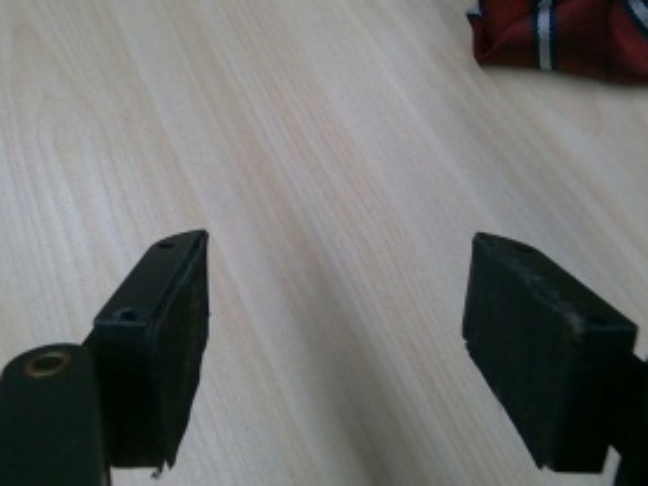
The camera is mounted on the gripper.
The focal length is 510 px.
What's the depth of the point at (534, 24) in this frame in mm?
Around 168 millimeters.
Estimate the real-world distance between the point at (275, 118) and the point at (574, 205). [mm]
Around 103 millimeters.
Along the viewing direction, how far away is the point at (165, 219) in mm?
Around 172 millimeters.
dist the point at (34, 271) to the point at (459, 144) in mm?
Around 151 millimeters.
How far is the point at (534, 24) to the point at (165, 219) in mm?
Around 138 millimeters.
